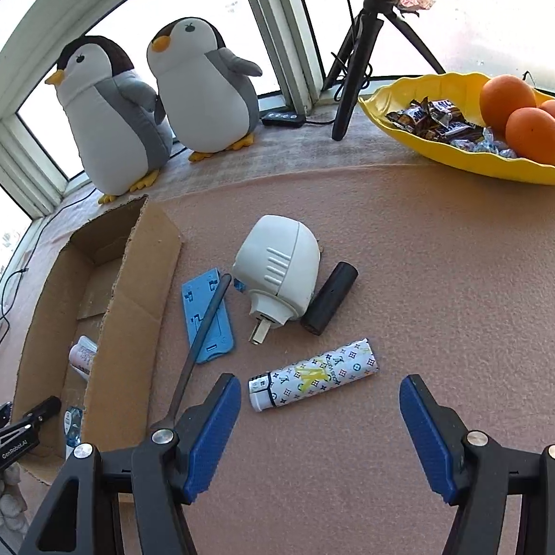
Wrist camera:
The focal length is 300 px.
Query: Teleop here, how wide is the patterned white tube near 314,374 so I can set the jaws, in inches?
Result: I'd estimate 0.9 inches.
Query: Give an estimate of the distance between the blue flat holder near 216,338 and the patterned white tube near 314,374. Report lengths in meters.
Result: My estimate is 0.083 meters.
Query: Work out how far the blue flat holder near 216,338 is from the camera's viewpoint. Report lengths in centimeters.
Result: Roughly 20.9 centimeters from the viewpoint.
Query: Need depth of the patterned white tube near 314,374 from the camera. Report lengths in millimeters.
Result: Approximately 174 millimeters.
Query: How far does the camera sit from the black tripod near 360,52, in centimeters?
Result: Around 22.7 centimeters.
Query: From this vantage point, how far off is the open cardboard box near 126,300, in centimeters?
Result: Depth: 18.4 centimeters.
